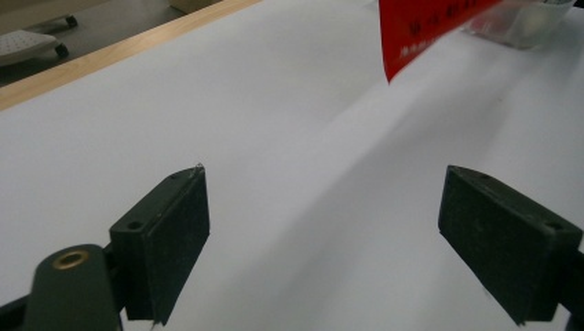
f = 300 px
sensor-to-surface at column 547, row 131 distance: 24.6 cm
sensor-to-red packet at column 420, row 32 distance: 19.7 cm
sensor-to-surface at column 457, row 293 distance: 16.7 cm
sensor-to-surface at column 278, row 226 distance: 19.6 cm
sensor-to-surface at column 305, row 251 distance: 18.4 cm
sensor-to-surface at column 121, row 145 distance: 24.6 cm
